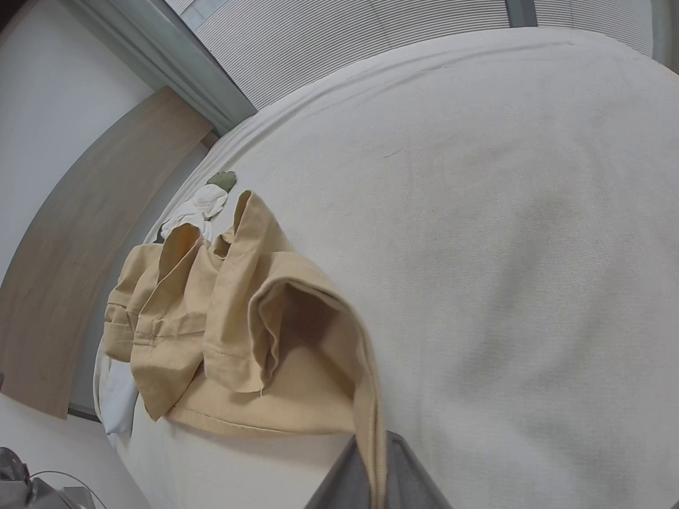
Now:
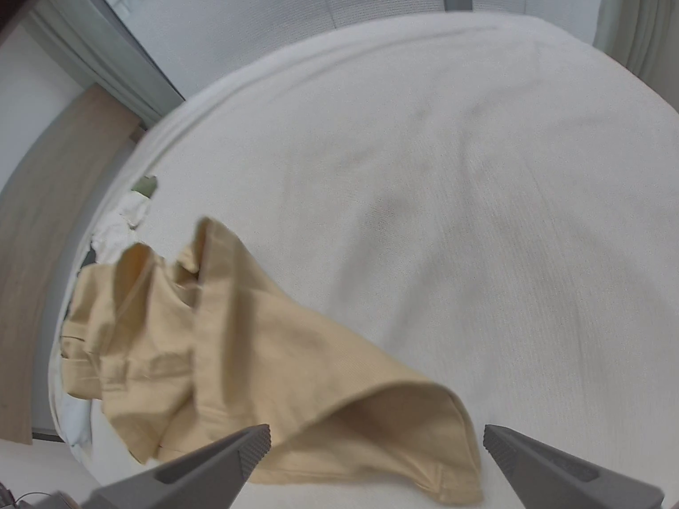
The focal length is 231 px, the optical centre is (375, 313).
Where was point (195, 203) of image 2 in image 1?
[284, 196]
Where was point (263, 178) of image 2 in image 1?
[377, 169]
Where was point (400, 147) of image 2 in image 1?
[540, 146]
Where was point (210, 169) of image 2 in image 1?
[304, 163]
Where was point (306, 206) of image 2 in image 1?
[445, 198]
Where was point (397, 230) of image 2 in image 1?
[567, 232]
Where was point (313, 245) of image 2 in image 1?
[464, 241]
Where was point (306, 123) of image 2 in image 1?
[417, 119]
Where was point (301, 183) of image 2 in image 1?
[431, 175]
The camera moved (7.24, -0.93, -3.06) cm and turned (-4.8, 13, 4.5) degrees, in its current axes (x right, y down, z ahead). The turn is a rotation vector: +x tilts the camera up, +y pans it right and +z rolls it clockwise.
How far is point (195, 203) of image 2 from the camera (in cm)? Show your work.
Match in image 1: (284, 196)
Lens distortion: too large to triangulate
Depth ≈ 25.8 cm
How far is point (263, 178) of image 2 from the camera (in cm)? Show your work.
Match in image 1: (377, 169)
Lens distortion: too large to triangulate
Depth ≈ 22.8 cm
